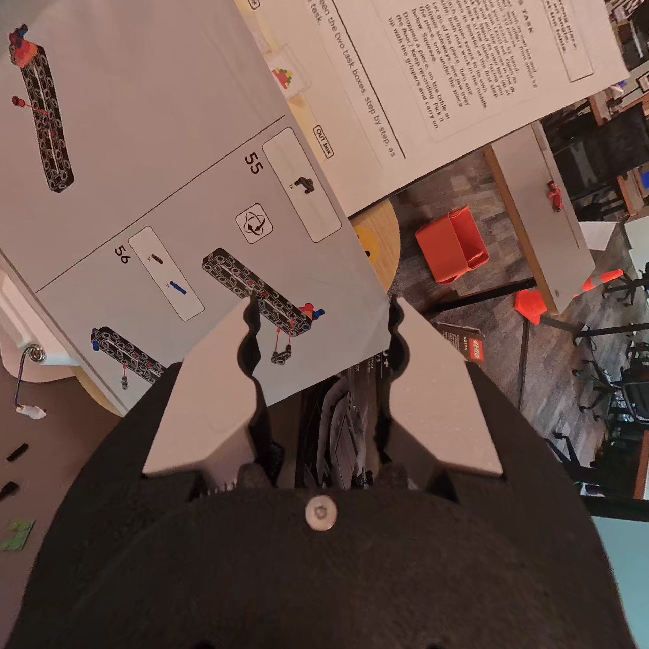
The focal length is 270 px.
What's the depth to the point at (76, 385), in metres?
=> 0.305 metres
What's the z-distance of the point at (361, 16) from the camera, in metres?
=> 0.135 metres
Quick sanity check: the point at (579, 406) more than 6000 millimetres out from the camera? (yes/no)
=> No
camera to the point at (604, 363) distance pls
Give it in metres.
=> 3.581 metres
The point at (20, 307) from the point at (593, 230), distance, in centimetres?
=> 379.3 centimetres
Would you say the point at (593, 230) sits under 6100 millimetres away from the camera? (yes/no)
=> Yes
